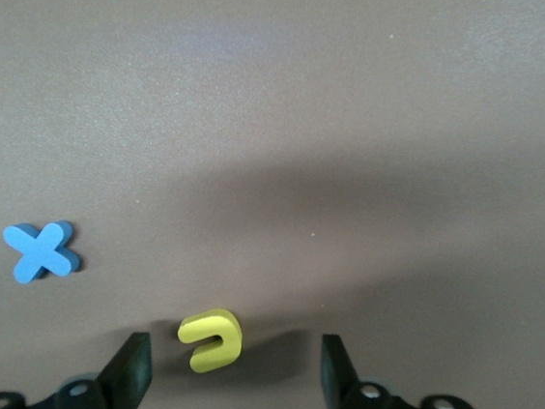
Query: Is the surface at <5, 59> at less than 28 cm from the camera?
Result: yes
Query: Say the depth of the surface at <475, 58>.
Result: 15.0 cm
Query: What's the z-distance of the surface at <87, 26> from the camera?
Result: 14.4 cm
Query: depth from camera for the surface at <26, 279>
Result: 14.7 cm
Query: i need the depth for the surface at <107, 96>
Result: 14.8 cm
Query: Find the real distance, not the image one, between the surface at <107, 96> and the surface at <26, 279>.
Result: 8.1 cm
